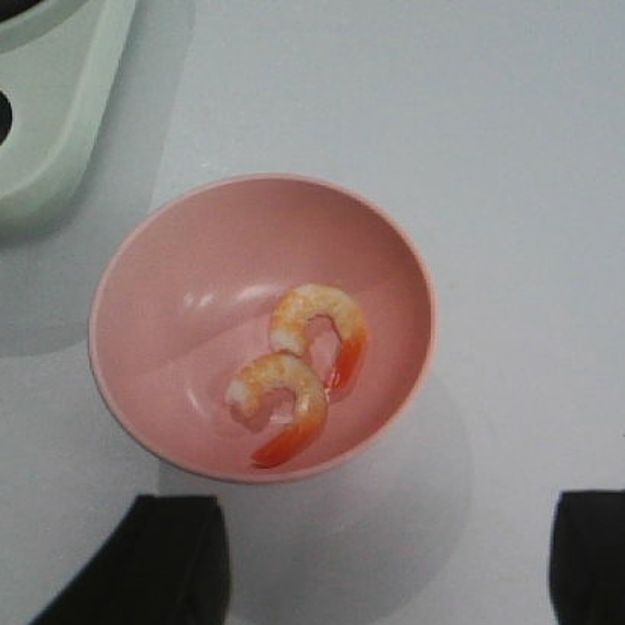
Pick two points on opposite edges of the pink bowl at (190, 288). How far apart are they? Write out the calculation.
Actual size ≈ 13.2 cm
Opposite edges: (90, 328), (434, 328)
Size in the image = 434 - 90 = 344 px
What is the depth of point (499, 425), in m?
0.337
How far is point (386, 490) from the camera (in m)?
0.325
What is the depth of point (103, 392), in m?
0.275
